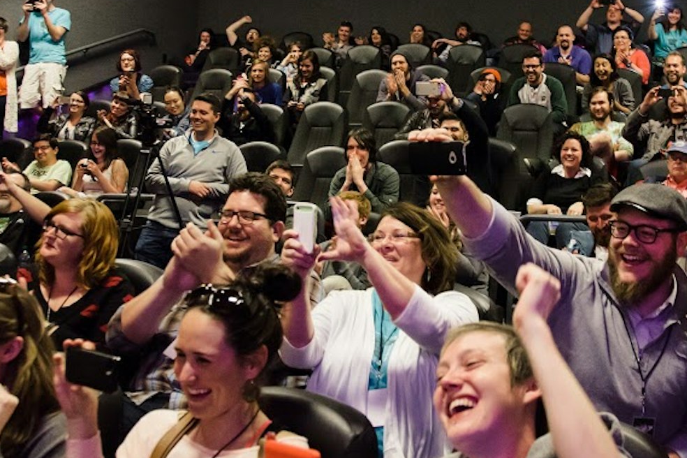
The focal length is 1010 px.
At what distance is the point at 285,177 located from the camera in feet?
16.3

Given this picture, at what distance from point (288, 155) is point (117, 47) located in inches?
174

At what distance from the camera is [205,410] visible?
1.95 meters

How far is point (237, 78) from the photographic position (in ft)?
26.0

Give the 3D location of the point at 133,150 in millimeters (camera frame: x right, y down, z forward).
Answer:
(-1361, -517, 6694)

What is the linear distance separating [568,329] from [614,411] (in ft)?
0.62

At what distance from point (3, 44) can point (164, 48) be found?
351cm

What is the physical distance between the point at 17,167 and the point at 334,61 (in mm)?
3446

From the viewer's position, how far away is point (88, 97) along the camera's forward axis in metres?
9.71

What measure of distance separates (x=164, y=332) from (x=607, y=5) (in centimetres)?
861

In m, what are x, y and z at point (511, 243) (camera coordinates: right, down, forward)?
(0.34, 0.03, 2.04)

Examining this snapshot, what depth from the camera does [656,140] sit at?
19.1 feet

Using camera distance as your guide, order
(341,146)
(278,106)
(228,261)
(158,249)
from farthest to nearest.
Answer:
(278,106) > (341,146) > (158,249) > (228,261)

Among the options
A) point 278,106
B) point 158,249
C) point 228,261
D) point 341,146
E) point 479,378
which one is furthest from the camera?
point 278,106

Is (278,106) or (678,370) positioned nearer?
(678,370)

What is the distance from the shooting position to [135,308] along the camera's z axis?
8.03ft

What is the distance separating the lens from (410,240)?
105 inches

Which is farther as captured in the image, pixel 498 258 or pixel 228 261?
pixel 228 261

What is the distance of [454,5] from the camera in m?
11.2

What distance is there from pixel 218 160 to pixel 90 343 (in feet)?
11.7

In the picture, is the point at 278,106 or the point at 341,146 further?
the point at 278,106

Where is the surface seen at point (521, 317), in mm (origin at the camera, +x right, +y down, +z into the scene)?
(250, 124, 1416)

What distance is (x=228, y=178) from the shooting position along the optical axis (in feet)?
18.0
